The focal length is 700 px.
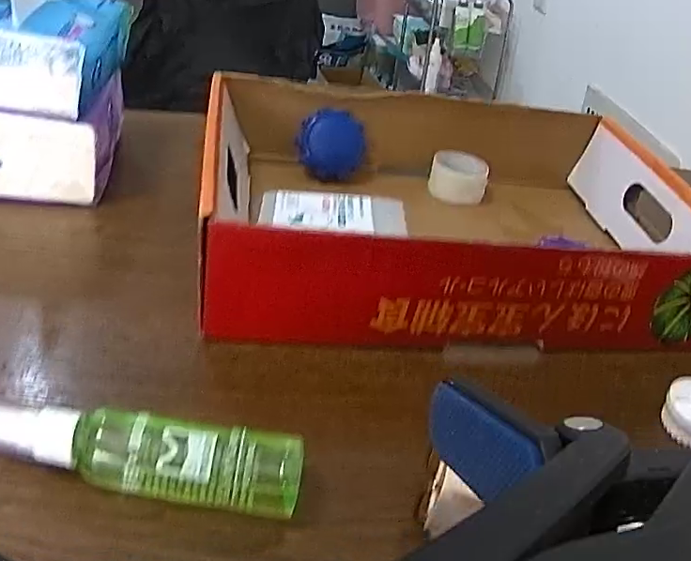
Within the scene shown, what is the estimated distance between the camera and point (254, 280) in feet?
1.101

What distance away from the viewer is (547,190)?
58.2 centimetres

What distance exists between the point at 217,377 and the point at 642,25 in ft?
4.411

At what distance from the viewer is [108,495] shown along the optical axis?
262 mm

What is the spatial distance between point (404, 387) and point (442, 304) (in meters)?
0.046

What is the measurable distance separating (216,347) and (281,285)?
4.8 cm

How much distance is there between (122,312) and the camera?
361mm

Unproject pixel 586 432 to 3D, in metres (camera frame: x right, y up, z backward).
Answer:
(0.037, -0.023, -0.100)

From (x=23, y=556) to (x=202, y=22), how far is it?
5.366 ft

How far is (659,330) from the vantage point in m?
0.398

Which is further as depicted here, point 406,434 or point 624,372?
point 624,372

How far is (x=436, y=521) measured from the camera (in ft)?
0.874

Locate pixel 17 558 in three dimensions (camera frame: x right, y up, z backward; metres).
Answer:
(-0.116, -0.107, -0.226)

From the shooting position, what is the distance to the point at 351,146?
51.3cm

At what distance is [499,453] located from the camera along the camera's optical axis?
0.379ft

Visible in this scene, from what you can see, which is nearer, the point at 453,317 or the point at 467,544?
the point at 467,544

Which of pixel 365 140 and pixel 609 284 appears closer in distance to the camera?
pixel 609 284

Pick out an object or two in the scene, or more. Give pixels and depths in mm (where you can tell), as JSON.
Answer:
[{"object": "green spray bottle", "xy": [158, 456], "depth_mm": 251}, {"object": "red cardboard box", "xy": [458, 299], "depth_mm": 359}, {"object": "blue spiky ball", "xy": [331, 143], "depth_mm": 508}, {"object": "tape roll", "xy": [458, 175], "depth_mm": 521}, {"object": "flat packet", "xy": [331, 213]}]
